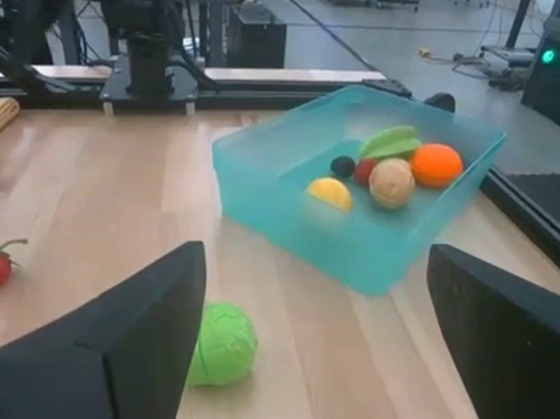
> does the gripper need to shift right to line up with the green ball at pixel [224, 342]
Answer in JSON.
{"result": false}
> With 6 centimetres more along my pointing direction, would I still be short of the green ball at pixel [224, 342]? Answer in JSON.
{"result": true}
